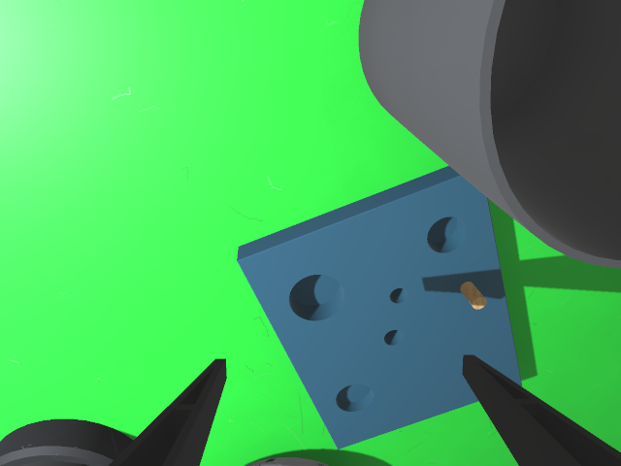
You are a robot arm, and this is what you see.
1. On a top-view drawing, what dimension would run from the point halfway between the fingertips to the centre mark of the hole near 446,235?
approx. 6.0 centimeters
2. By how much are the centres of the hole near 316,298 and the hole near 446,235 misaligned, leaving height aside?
approx. 6.7 centimeters
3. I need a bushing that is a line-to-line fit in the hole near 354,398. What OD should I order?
approx. 2.1 centimeters
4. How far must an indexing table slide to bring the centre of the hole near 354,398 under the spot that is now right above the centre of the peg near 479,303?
approx. 8.7 centimeters
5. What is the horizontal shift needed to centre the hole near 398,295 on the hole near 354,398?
approx. 6.9 centimeters
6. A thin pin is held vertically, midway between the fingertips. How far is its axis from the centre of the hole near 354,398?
approx. 9.9 centimeters
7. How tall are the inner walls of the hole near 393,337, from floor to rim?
approx. 0.9 centimeters
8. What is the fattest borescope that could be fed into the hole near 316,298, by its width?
approx. 2.6 centimeters
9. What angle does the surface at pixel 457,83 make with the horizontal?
approx. 89°
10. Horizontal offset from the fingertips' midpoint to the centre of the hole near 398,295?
approx. 5.0 centimeters
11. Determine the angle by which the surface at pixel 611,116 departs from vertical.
approx. 2°
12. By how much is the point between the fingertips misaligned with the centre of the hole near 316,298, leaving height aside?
approx. 2.8 centimeters
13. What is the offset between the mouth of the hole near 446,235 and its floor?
approx. 1.0 centimeters
